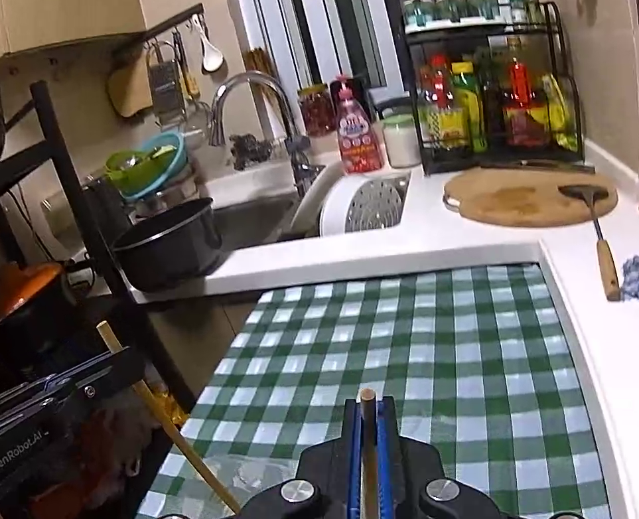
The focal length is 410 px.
what depth is the wooden cutting board at (527, 201) at
Use inches. Leave out the unit.

25.7

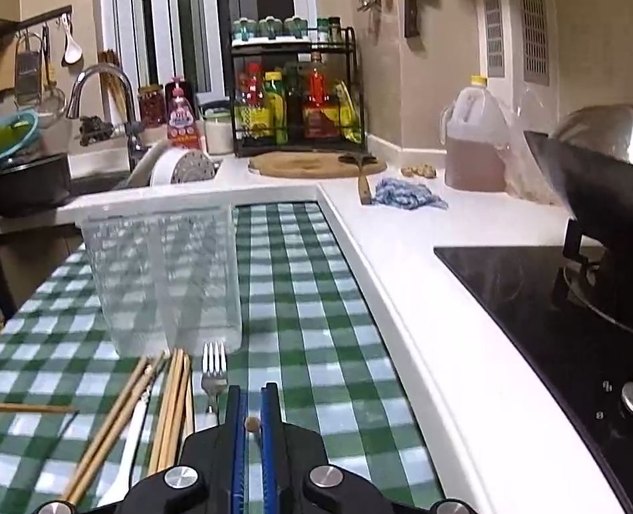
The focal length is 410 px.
what depth is the fork at (213, 373) at
Use inches. Leave out the unit.

14.7

